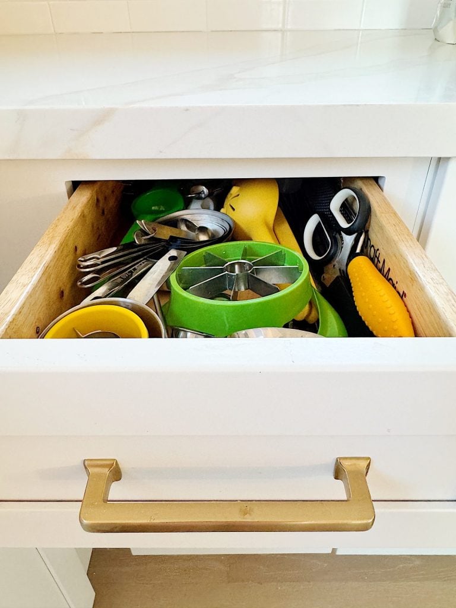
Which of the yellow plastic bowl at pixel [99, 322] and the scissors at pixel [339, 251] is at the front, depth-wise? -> yellow plastic bowl
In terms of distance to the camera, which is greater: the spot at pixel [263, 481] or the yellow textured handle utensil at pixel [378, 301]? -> yellow textured handle utensil at pixel [378, 301]
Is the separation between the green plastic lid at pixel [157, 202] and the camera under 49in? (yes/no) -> Yes
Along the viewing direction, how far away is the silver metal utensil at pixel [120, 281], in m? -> 0.556
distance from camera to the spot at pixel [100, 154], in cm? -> 56.5
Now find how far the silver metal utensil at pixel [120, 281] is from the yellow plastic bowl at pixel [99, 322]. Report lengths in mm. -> 67
